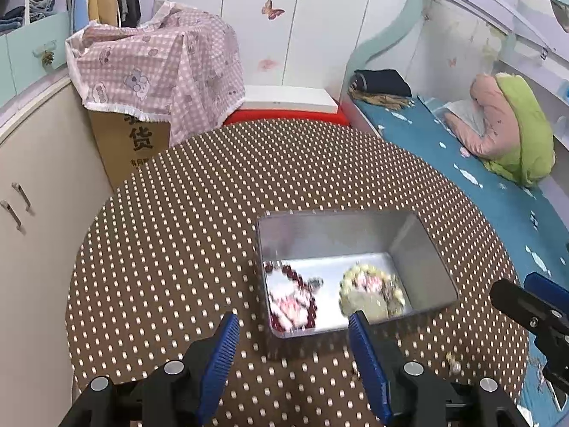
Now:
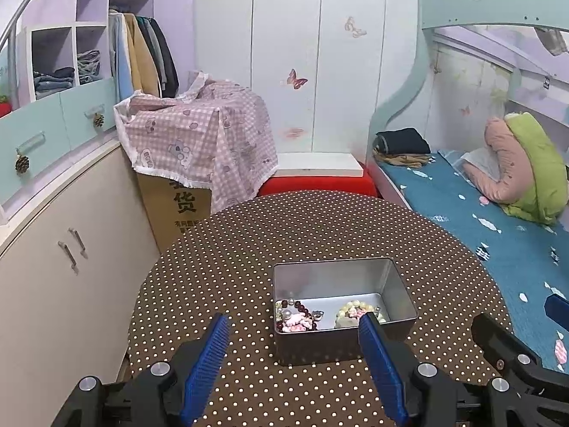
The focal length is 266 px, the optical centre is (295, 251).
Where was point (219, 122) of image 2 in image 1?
[183, 48]
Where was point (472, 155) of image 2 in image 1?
[455, 106]
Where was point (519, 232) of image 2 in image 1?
[500, 190]
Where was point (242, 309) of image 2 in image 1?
[210, 278]
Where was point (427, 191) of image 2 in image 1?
[406, 135]
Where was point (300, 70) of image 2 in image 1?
[277, 1]
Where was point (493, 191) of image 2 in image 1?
[475, 144]
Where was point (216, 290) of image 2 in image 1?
[173, 250]
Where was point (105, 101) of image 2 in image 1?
[58, 37]
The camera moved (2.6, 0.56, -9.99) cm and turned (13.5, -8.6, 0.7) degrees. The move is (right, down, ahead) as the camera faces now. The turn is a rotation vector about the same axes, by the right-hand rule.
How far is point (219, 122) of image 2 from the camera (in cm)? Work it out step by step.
Match in image 1: (183, 48)
Lens distortion: too large to triangulate
Depth by eye ≈ 85.6 cm
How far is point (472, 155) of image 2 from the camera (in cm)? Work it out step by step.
Match in image 1: (455, 106)
Lens distortion: too large to triangulate
Depth by eye ≈ 131.5 cm
